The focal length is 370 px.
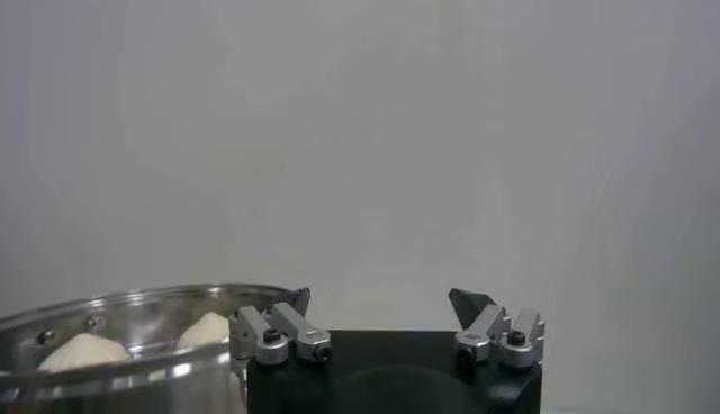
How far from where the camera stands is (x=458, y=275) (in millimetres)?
597

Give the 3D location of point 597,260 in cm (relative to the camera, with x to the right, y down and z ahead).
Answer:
(34.5, 7.6, 54.0)

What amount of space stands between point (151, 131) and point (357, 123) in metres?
0.453

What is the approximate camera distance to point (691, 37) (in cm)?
50.0

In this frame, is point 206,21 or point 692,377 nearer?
point 692,377

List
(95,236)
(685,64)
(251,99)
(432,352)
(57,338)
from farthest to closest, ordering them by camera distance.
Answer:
(95,236) > (251,99) > (685,64) > (57,338) > (432,352)

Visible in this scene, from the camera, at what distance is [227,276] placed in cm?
71.8

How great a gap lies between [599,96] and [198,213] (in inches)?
28.54

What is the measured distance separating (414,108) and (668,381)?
548mm

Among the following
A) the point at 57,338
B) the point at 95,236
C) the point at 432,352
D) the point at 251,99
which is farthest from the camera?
the point at 95,236

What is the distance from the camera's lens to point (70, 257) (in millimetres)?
834

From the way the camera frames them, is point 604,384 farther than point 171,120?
No

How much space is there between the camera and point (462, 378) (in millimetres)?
138

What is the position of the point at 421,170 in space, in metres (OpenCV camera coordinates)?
(0.094, -0.063, 0.610)

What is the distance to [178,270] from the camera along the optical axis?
751 mm

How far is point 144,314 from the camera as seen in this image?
47.1 cm

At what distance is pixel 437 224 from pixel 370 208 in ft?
0.379

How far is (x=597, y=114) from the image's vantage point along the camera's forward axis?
53.4 centimetres

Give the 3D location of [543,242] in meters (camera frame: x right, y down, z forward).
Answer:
(0.274, 0.051, 0.559)

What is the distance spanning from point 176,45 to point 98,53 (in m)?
0.207

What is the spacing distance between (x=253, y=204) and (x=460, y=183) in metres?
0.382

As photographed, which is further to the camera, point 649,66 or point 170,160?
point 170,160

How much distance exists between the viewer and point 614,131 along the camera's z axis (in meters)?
0.530
